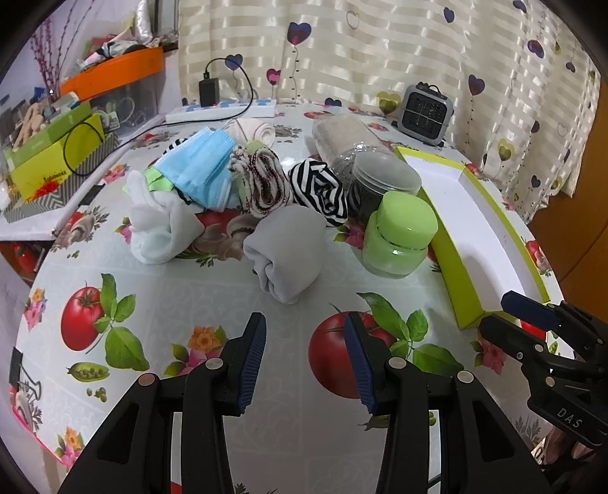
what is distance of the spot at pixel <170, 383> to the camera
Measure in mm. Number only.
68
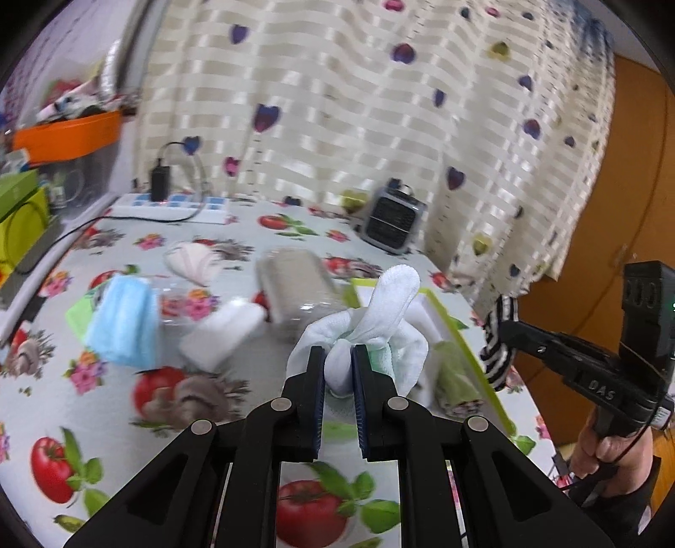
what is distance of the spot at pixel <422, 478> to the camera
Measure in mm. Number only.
47
